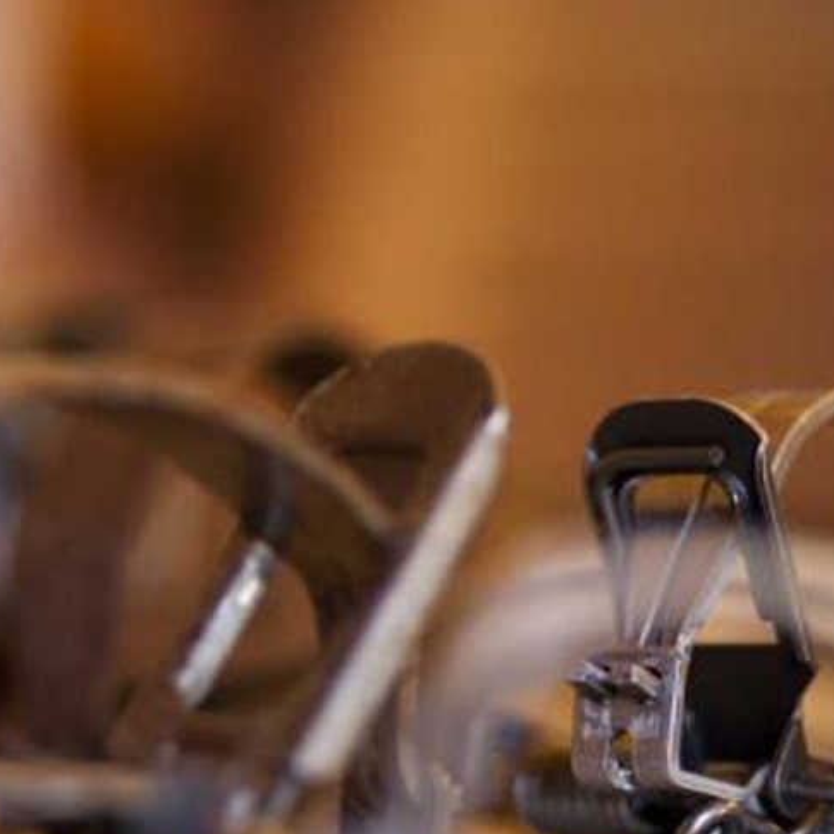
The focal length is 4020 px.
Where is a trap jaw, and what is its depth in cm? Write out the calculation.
Pixel: (673, 599)
Opposite edges: (683, 795), (690, 399)
Size in the image = sqrt((690 - 683)**2 + (795 - 399)**2) = 396 px
True size ~ 7.7 cm
Distance from the camera = focal length * true size / size in the image = 4020 * 7.7 / 396 = 78.2 cm
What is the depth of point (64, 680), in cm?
103.4
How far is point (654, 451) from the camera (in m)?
0.78
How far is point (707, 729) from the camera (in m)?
0.81
